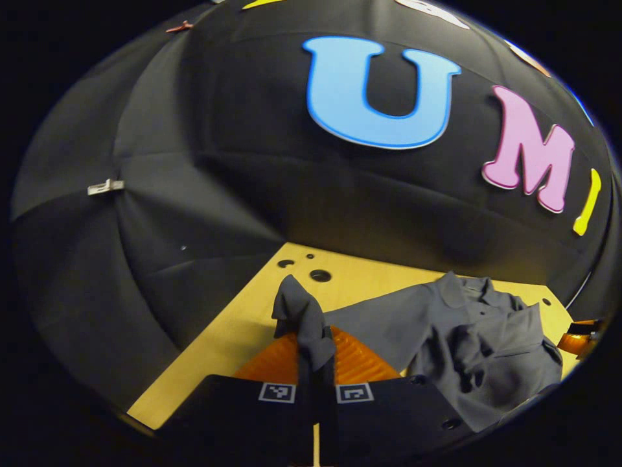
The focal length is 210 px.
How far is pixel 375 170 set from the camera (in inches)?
15.97

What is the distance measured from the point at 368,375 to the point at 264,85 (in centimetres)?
53.8

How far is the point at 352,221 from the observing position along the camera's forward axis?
0.498 metres

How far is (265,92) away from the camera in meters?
0.350

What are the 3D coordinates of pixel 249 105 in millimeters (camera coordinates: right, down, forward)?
(-141, -331, 374)

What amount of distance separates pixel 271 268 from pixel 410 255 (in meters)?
0.369

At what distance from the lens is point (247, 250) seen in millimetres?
598

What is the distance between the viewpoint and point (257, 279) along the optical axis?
453 mm

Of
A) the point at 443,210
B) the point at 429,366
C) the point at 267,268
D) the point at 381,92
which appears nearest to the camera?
the point at 429,366

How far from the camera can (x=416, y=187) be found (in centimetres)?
40.0

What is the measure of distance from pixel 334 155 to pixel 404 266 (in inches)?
15.26

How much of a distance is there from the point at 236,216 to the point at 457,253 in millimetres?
621

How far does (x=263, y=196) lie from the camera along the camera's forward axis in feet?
1.681

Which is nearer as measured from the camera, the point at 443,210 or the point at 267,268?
the point at 443,210

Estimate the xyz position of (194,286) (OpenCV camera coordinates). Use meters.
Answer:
(-0.355, 0.178, 0.538)

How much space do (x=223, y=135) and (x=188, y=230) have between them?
0.303 m

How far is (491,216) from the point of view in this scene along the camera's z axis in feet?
1.211

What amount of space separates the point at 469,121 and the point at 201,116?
631 millimetres

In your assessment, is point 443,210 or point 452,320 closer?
point 452,320

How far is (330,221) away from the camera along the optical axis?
51.5cm

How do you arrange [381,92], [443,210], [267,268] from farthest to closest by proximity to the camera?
1. [267,268]
2. [443,210]
3. [381,92]

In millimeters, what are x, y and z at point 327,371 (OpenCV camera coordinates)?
(8, 77, 81)

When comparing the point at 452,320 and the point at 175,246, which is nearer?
the point at 452,320
